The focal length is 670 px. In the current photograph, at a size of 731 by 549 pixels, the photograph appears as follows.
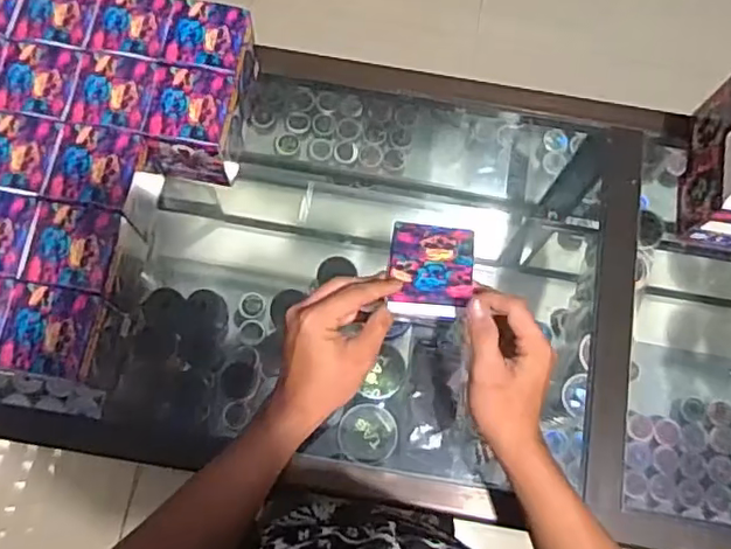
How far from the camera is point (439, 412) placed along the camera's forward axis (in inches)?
30.52

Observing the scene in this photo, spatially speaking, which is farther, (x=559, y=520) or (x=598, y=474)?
(x=598, y=474)

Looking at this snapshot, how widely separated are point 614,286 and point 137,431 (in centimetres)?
56.9

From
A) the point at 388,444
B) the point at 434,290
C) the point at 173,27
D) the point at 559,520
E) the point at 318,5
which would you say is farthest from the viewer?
the point at 318,5

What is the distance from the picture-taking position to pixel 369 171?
1.286m

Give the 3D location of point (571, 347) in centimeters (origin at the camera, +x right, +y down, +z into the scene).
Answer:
(27.0, 9.5, 87.6)

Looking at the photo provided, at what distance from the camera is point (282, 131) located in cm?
130.2

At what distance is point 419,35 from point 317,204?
3.418ft

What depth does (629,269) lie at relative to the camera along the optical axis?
667mm

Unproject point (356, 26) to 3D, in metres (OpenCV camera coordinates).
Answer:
(-0.027, -0.770, 2.078)

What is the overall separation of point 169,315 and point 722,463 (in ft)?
3.067

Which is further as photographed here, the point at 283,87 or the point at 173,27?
the point at 283,87

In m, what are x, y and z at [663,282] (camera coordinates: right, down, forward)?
(0.566, 0.014, 1.271)

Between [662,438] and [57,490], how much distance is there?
71.15 inches

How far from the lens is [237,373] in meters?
0.880

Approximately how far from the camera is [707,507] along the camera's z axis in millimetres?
1119

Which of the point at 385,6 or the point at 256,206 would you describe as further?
the point at 385,6

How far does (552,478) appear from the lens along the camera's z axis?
518 mm

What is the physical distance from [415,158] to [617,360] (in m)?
0.730

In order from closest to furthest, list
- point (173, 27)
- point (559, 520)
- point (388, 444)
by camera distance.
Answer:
point (559, 520)
point (173, 27)
point (388, 444)

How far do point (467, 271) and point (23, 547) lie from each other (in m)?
2.009

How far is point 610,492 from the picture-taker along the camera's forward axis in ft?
2.013

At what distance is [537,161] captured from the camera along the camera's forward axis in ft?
4.241
